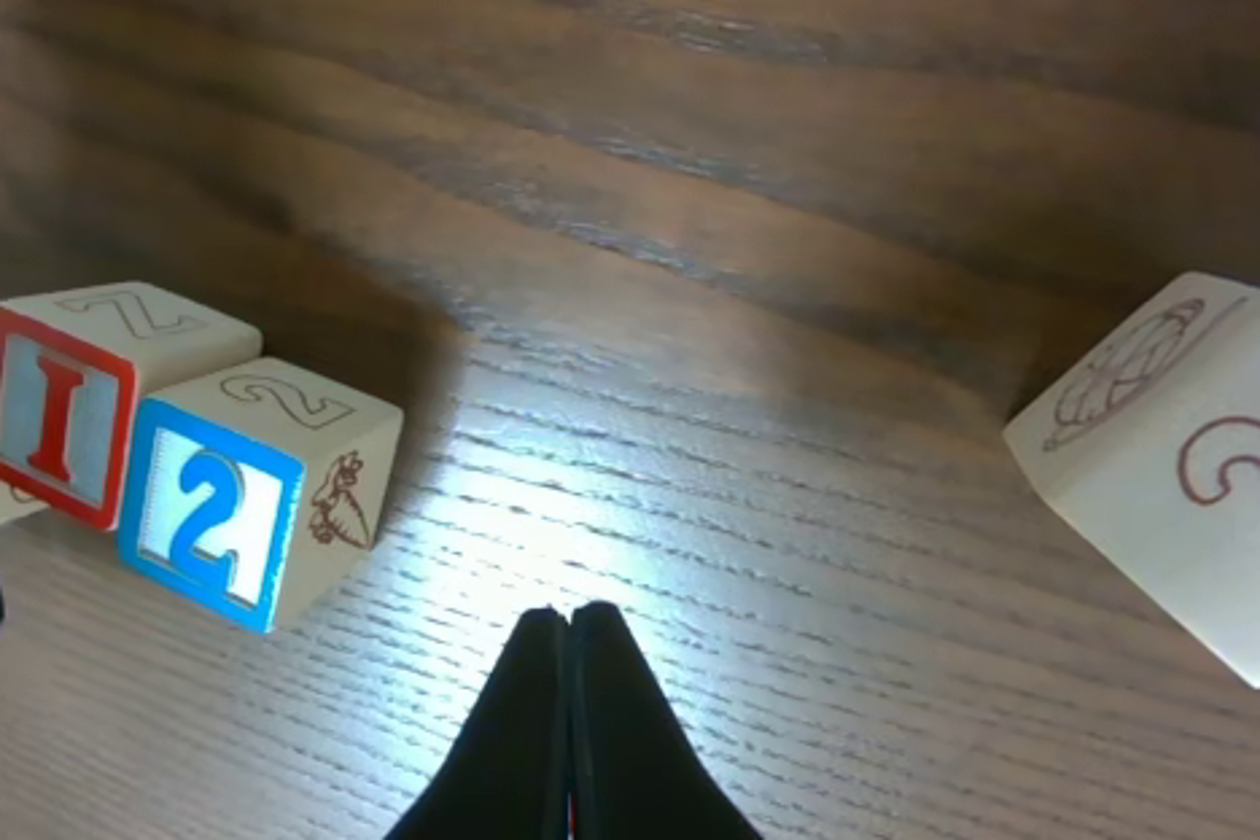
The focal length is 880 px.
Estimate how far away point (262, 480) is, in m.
0.12
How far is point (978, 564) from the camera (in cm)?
12.4
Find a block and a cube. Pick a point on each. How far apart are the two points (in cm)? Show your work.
Block: pixel (1220, 445), depth ≈ 8.7 cm
Cube: pixel (262, 440), depth ≈ 12.3 cm
Gap in the image plane ≈ 10.8 cm
Depth gap = 12.3 - 8.7 = 3.6 cm
Straight-line distance = sqrt(gap in the image plane^2 + depth gap^2) = sqrt(10.8^2 + 3.6^2) = 11.4 cm
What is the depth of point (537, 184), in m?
0.14
